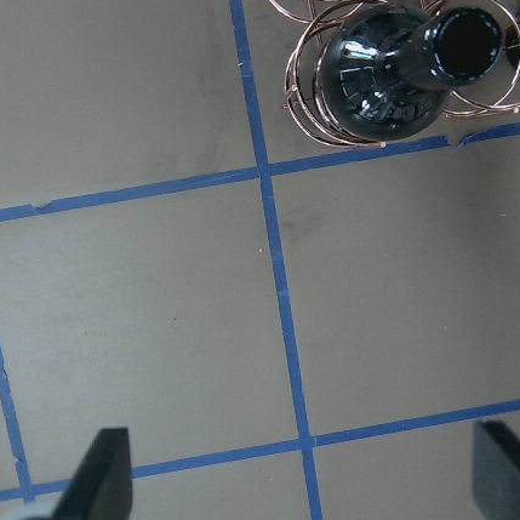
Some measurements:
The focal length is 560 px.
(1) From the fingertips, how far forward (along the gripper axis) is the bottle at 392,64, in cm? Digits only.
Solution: 11.6
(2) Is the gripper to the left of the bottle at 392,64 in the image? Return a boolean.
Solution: True
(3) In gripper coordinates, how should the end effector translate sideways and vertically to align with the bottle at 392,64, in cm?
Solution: right 5.2 and up 12.6
